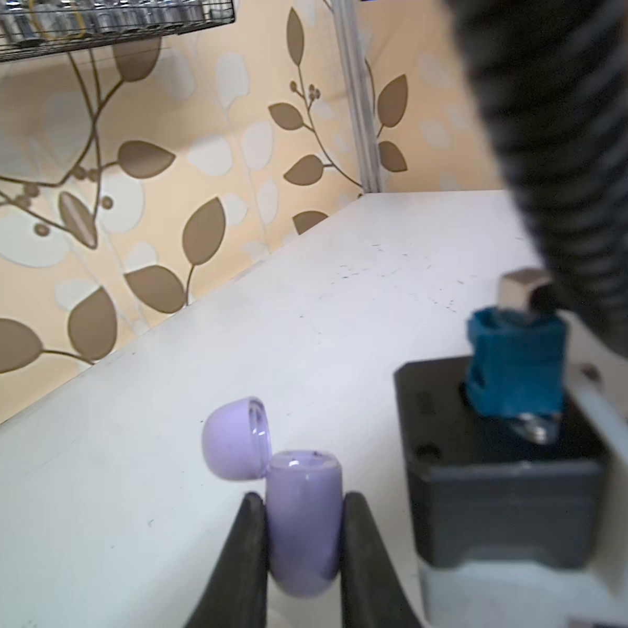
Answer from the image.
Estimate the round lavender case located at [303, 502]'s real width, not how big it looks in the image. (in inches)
0.7 in
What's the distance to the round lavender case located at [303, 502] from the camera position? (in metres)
0.082 m
